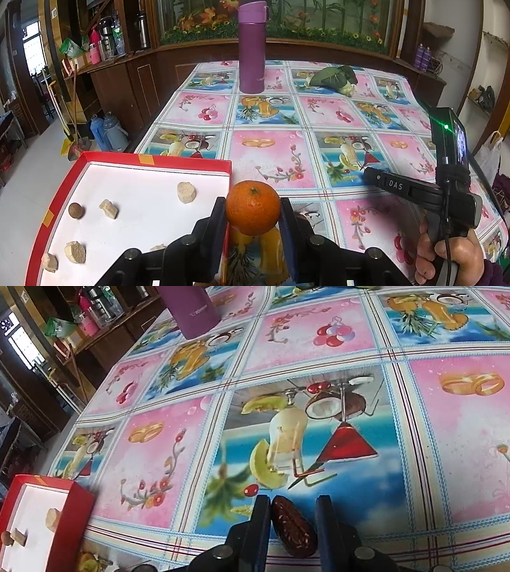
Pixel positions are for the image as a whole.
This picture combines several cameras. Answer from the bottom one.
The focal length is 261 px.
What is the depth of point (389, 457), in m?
0.138
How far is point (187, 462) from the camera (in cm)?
18.7
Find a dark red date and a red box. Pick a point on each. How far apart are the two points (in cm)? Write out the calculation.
Dark red date: at (294, 532), depth ≈ 11.6 cm
Red box: at (78, 502), depth ≈ 17.6 cm
Difference in the image plane ≈ 19.8 cm
Depth difference = 17.6 - 11.6 = 6.0 cm
Total distance = √(difference in the image plane² + depth difference²) = √(19.8² + 6.0²) = 20.7 cm
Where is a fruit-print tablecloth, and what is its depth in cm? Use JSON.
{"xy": [484, 435], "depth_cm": 12.4}
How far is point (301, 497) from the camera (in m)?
0.141
